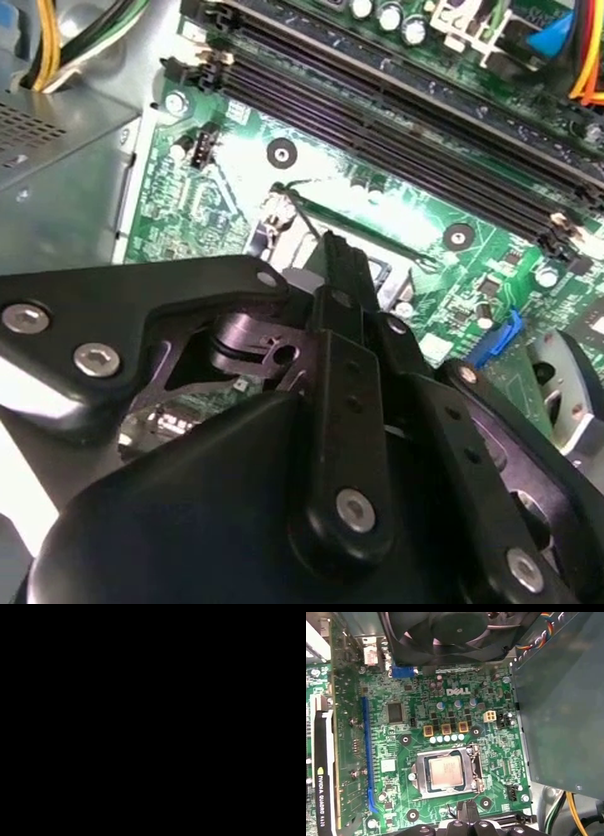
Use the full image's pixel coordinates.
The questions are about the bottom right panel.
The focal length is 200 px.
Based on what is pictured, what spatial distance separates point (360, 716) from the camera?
183 millimetres

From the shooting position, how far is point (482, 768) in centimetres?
21.4

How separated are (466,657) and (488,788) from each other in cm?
13.4

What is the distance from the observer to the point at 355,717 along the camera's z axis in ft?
0.556

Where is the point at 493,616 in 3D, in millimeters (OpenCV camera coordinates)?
(31, -86, 160)

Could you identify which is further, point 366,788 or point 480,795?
point 480,795

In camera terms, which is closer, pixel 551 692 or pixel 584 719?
pixel 584 719

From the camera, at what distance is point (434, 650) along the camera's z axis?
0.163m

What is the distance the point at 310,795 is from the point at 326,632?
0.148 metres

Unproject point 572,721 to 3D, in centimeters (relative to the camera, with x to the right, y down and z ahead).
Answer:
(9.2, -0.2, 15.6)

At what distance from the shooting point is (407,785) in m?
0.201

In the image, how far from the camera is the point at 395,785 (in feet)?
0.654

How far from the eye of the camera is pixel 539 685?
0.194 m

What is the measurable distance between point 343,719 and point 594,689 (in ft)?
0.575

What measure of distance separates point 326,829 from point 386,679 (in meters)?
0.146

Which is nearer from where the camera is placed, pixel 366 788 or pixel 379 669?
pixel 366 788

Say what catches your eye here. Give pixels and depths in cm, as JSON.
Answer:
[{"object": "cpu", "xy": [445, 771], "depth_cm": 20.2}]

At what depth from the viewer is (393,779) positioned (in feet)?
0.655
